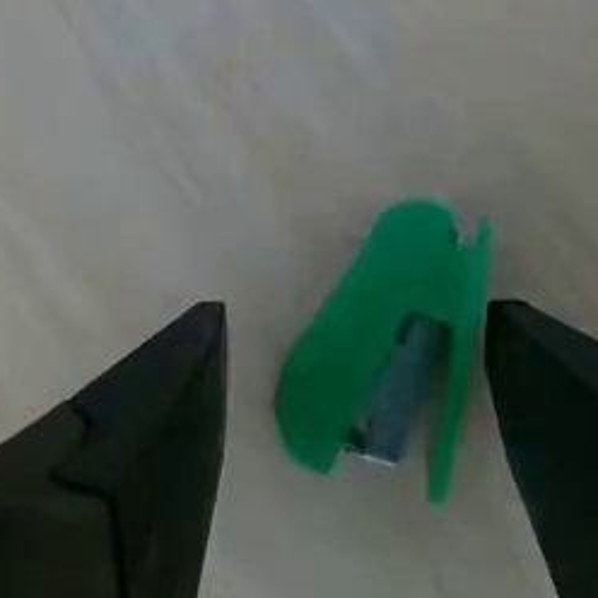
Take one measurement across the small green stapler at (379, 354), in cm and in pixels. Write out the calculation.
Real span ≈ 3.7 cm
Endpoints: (359, 454), (412, 202)
Span in the image = √((412 - 359)² + (454 - 202)²) = 258 px
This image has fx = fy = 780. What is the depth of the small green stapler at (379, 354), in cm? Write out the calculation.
Depth = focal length × real span / span in the image = 780 × 3.7 / 258 = 11.2 cm
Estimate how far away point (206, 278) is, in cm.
12.3
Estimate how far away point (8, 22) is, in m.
0.130
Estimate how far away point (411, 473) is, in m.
0.116
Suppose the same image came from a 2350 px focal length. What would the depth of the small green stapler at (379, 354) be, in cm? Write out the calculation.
Depth = focal length × real span / span in the image = 2350 × 3.7 / 258 = 33.7 cm
